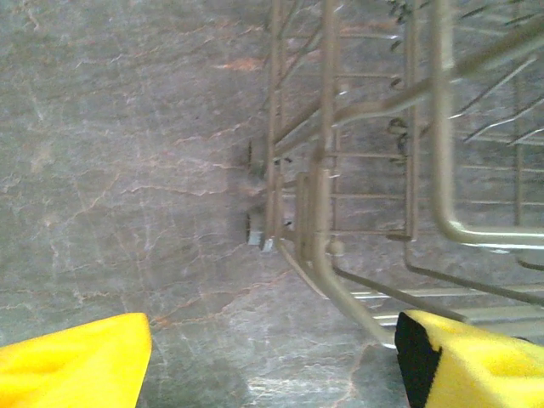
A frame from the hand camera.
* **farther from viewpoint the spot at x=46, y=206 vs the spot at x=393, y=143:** The spot at x=393, y=143
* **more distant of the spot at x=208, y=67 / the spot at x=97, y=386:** The spot at x=208, y=67
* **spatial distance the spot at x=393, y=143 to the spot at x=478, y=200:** 10.2 cm
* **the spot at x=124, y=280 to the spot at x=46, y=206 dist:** 7.5 cm
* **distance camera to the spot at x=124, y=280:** 24.3 cm
